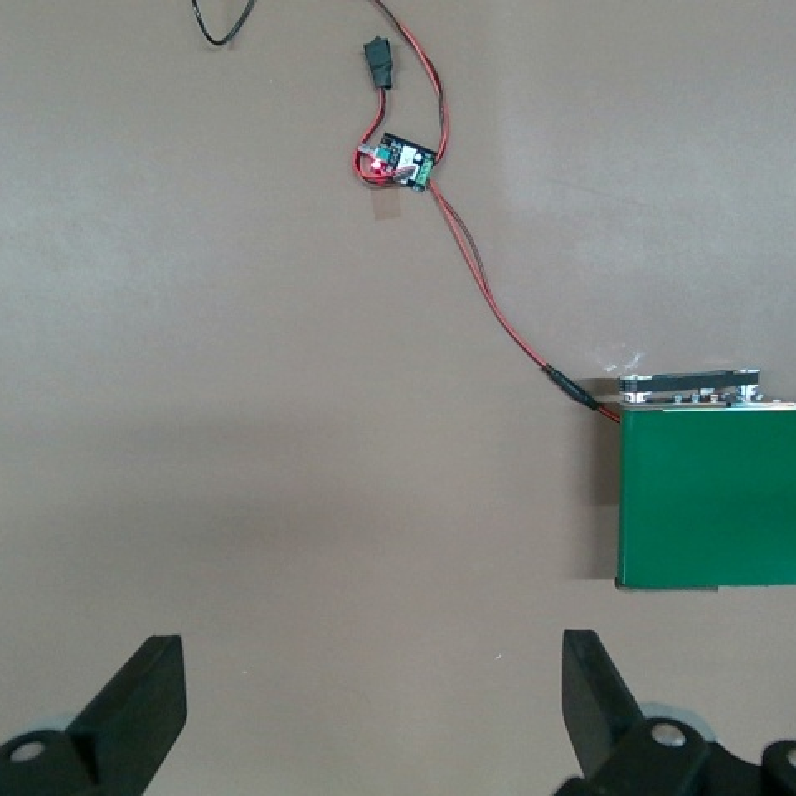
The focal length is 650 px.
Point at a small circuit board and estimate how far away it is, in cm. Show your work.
Location: (400, 158)
Endpoints: (370, 149), (430, 173)
Span in the image = sqrt((430 - 370)**2 + (173 - 149)**2) = 65 px
Actual span ~ 5.4 cm
Distance from the camera = focal length * actual span / span in the image = 650 * 5.4 / 65 = 54.0 cm
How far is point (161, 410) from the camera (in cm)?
59.5
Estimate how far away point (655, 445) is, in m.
0.514
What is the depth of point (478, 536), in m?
0.602
